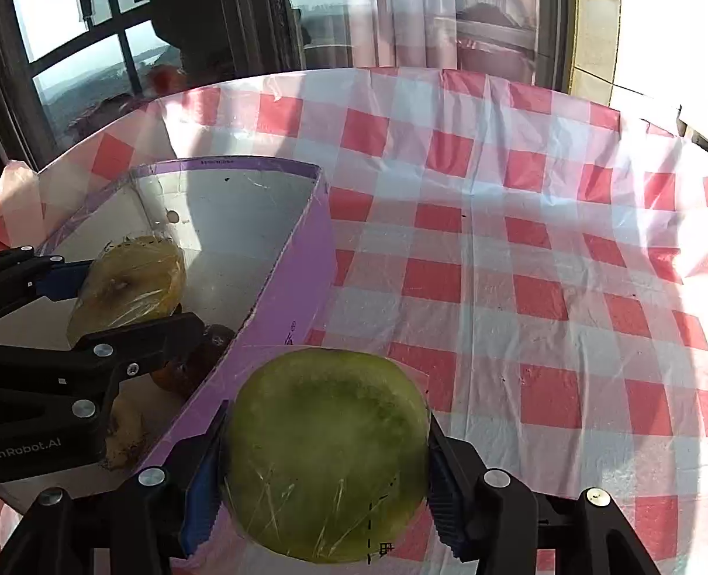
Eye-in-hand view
- From where this photo was taken, how far away is the surface at (621,382)? (in cm) Answer in JSON.
- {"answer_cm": 25}
- How much is the distance from the surface at (621,382) to the surface at (362,110)? (in cm) Answer in JSON.
- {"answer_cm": 41}
- What distance is the surface at (453,40) from the camera at? (in cm) Answer in JSON.
- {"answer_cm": 56}
